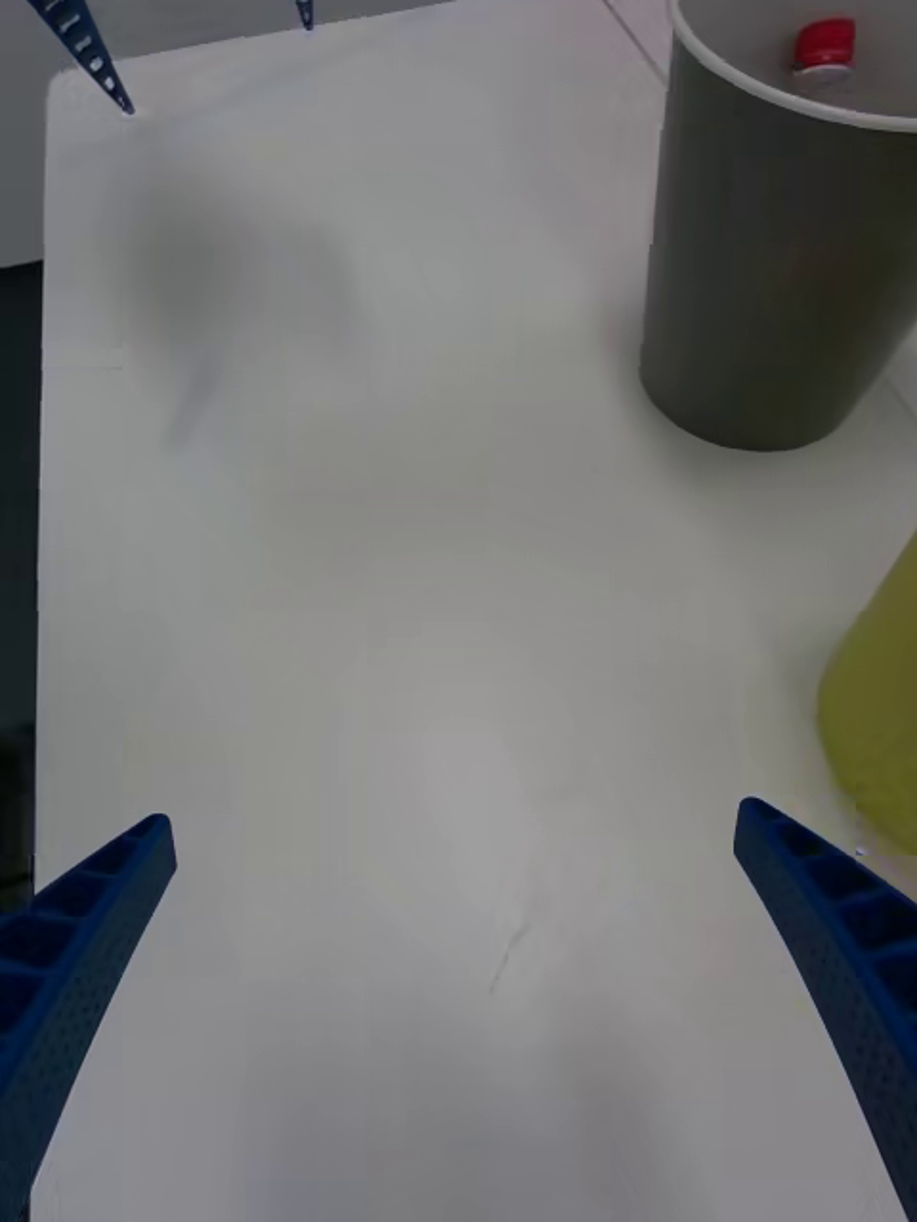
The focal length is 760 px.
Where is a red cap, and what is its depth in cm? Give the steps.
Location: (824, 42)
Edge pixels: (795, 44), (854, 44)
Apparent span = 854 − 795 = 59 px
True span ≈ 3.1 cm
Distance from the camera = focal length × true span ÷ apparent span = 760 × 3.1 ÷ 59 = 39.9 cm
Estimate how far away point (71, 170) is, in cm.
67.7
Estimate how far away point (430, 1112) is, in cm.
33.7
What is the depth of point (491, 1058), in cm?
34.7
